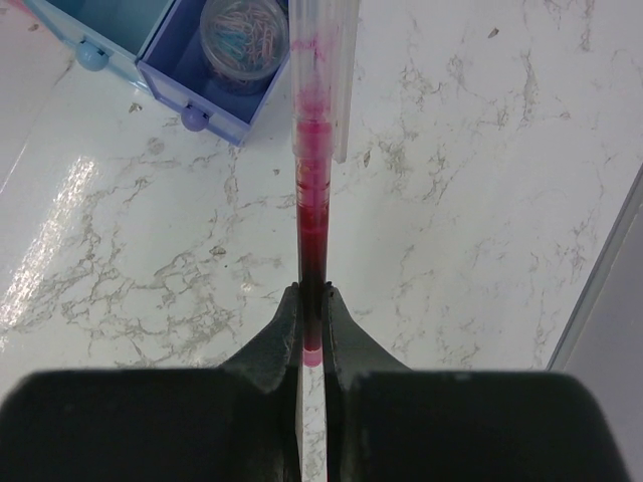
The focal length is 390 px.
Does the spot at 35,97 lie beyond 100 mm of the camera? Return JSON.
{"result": true}
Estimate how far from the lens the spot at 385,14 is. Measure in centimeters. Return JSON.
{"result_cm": 34}
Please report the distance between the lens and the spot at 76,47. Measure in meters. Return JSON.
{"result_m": 0.25}
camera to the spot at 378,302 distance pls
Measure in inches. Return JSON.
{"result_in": 14}
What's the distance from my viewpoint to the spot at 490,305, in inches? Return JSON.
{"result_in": 15}
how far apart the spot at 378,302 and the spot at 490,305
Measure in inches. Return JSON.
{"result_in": 5}
